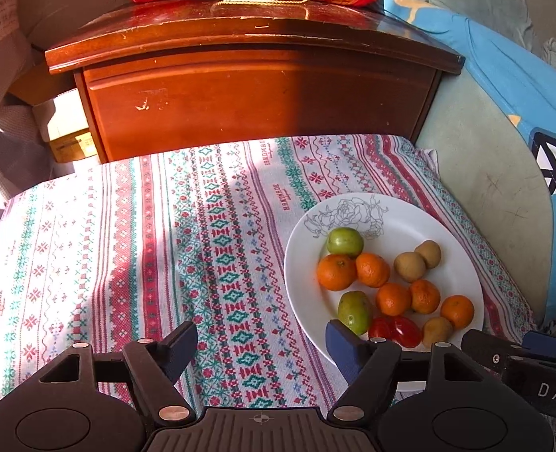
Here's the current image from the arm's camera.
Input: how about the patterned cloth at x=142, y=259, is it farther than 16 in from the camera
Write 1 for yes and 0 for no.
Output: 0
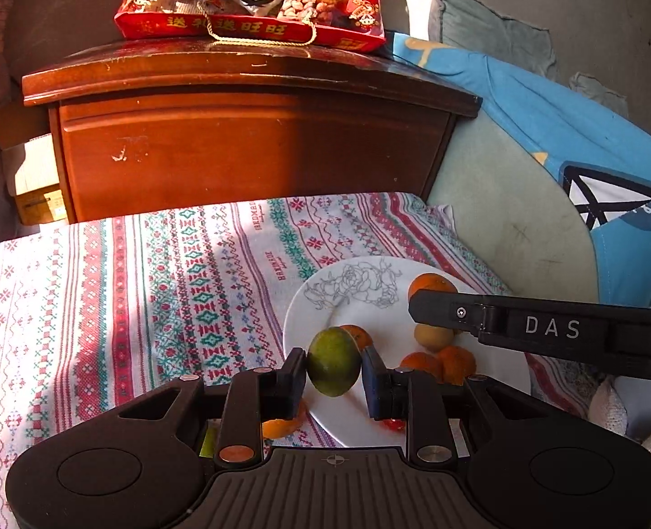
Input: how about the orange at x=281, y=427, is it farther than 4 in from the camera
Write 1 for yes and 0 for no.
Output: 1
